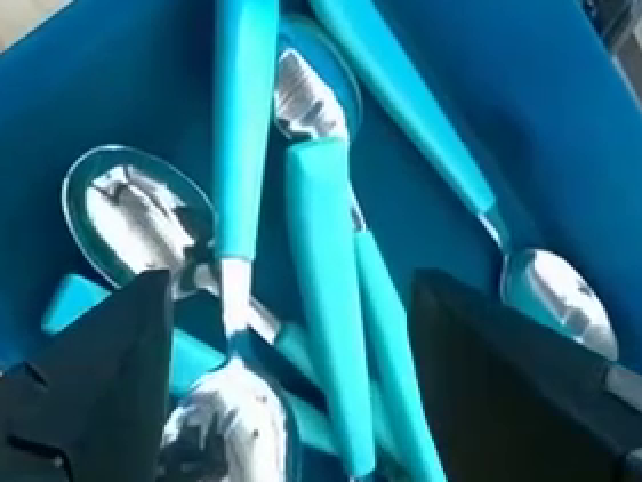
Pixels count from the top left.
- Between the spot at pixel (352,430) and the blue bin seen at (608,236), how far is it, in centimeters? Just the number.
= 12.7
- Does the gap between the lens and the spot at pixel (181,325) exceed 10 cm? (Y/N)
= Y
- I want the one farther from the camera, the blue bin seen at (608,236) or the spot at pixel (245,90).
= blue bin seen at (608,236)
